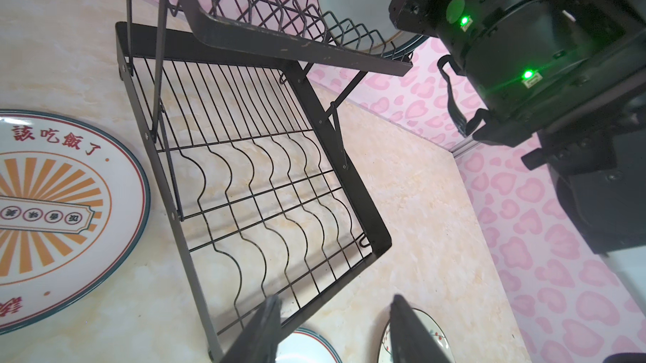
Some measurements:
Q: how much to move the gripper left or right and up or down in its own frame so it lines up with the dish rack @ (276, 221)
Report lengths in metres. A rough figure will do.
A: left: 0.09; down: 0.14
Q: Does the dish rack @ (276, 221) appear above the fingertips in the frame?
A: yes
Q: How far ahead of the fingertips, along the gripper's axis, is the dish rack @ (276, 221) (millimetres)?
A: 231
